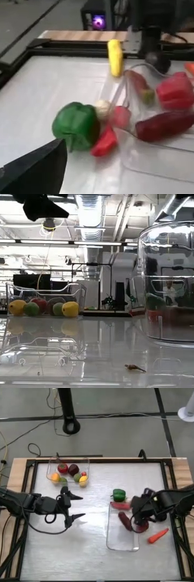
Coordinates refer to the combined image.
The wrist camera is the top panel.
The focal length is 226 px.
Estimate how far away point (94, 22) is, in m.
2.098
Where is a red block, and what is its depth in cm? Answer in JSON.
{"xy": [176, 93], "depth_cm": 44.3}
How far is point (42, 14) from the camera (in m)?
3.416
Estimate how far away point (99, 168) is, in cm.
37.7
